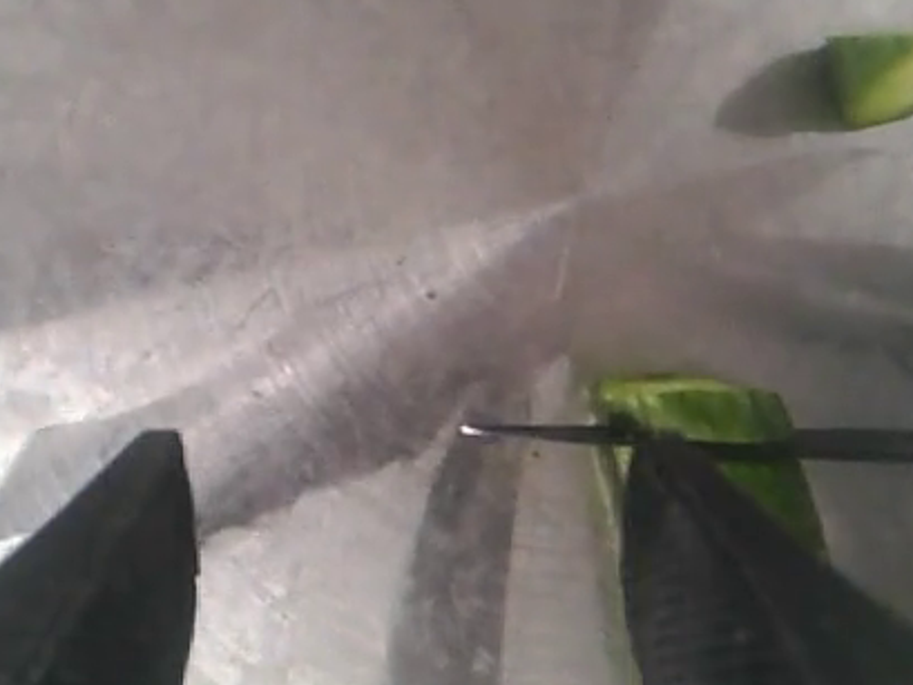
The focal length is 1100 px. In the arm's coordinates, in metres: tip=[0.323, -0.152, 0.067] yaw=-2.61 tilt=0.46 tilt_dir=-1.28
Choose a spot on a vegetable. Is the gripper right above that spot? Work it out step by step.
Vegetable: at (889, 76)
Where the gripper would land: (375, 459)
Error right in the picture: about 0.077 m
Error up in the picture: about 0.057 m
Picture right, in the arm's axes = (cos(yaw), sin(yaw)) = (cos(-2.61), sin(-2.61)) = (-0.862, -0.507)
Picture up, in the arm's axes = (-sin(yaw), cos(yaw)) = (0.507, -0.862)
Move = error right * picture right + error up * picture up = 0.077 * (-0.862, -0.507) + 0.057 * (0.507, -0.862) = (-0.037, -0.088) m
New position = tip + move = (0.323, -0.152) + (-0.037, -0.088) = (0.286, -0.240) m
Distance to move = sqrt((-0.037)^2 + (-0.088)^2) = 0.095 m
Lined up (within 0.02 m)? 0.095 >= 0.02, so no
